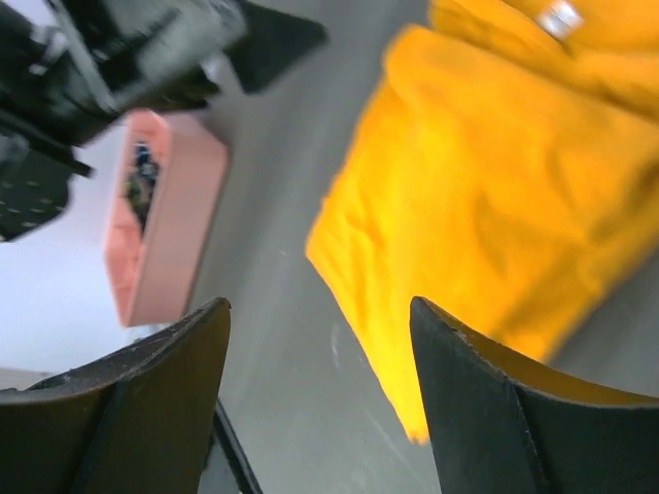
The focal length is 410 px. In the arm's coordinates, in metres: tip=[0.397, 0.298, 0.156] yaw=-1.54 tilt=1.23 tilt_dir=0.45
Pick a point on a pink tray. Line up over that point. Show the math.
Pink tray: at (151, 268)
Where the gripper would land: (496, 310)
Error right in the image ~ -0.439 m
Error up in the image ~ 0.058 m
Image right, in the arm's axes = (cos(yaw), sin(yaw)) = (cos(-1.54), sin(-1.54)) = (0.031, -1.000)
Image up, in the arm's axes = (-sin(yaw), cos(yaw)) = (1.000, 0.031)
Move = error right * image right + error up * image up = -0.439 * (0.031, -1.000) + 0.058 * (1.000, 0.031) = (0.044, 0.441) m
New position = tip + move = (0.397, 0.298) + (0.044, 0.441) = (0.441, 0.739) m
Distance to move = sqrt(0.044**2 + 0.441**2) = 0.443 m
Lined up before the move (within 0.02 m)? 0.443 >= 0.02, so no
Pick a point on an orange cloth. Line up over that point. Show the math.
Orange cloth: at (495, 192)
Where the gripper would land: (496, 310)
Error right in the image ~ 0.033 m
Error up in the image ~ 0.053 m
Image right, in the arm's axes = (cos(yaw), sin(yaw)) = (cos(-1.54), sin(-1.54)) = (0.031, -1.000)
Image up, in the arm's axes = (-sin(yaw), cos(yaw)) = (1.000, 0.031)
Move = error right * image right + error up * image up = 0.033 * (0.031, -1.000) + 0.053 * (1.000, 0.031) = (0.054, -0.031) m
New position = tip + move = (0.397, 0.298) + (0.054, -0.031) = (0.451, 0.267) m
Distance to move = sqrt(0.054**2 + (-0.031)**2) = 0.062 m
Lined up before the move (within 0.02 m)? 0.062 >= 0.02, so no
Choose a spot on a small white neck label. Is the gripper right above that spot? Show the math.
Small white neck label: at (561, 18)
Where the gripper would land: (496, 310)
Error right in the image ~ 0.056 m
Error up in the image ~ 0.151 m
Image right, in the arm's axes = (cos(yaw), sin(yaw)) = (cos(-1.54), sin(-1.54)) = (0.031, -1.000)
Image up, in the arm's axes = (-sin(yaw), cos(yaw)) = (1.000, 0.031)
Move = error right * image right + error up * image up = 0.056 * (0.031, -1.000) + 0.151 * (1.000, 0.031) = (0.153, -0.051) m
New position = tip + move = (0.397, 0.298) + (0.153, -0.051) = (0.550, 0.247) m
Distance to move = sqrt(0.153**2 + (-0.051)**2) = 0.161 m
Lined up (within 0.02 m)? 0.161 >= 0.02, so no
